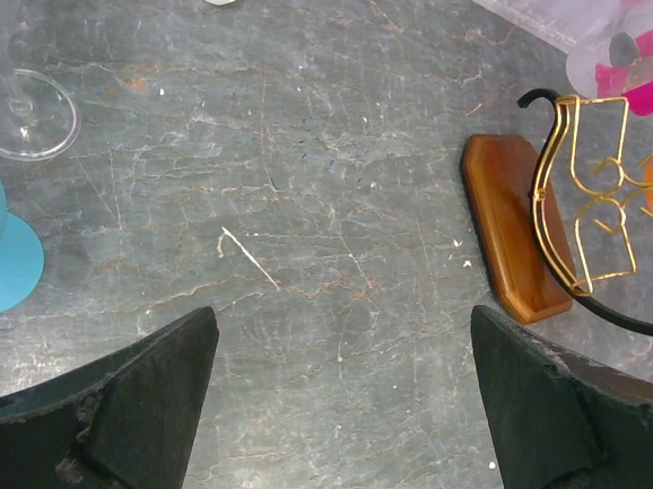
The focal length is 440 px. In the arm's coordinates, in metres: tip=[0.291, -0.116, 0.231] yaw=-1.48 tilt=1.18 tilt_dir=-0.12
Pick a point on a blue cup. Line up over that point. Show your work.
Blue cup: pixel (10, 249)
Spot straight below the gripper: (218, 349)
Gap right in the picture: about -0.140 m
Gap up in the picture: about 0.062 m
Picture right, in the arm's axes = (cos(yaw), sin(yaw)) = (cos(-1.48), sin(-1.48)) = (0.091, -0.996)
Picture up, in the arm's axes = (-sin(yaw), cos(yaw)) = (0.996, 0.091)
Move = gap right * picture right + gap up * picture up = -0.140 * (0.091, -0.996) + 0.062 * (0.996, 0.091) = (0.049, 0.145) m
New position = tip + move = (0.291, -0.116) + (0.049, 0.145) = (0.340, 0.029) m
Length of the move = sqrt(0.049^2 + 0.145^2) = 0.153 m
Lined up before moving (within 0.02 m)? 0.153 >= 0.02, so no
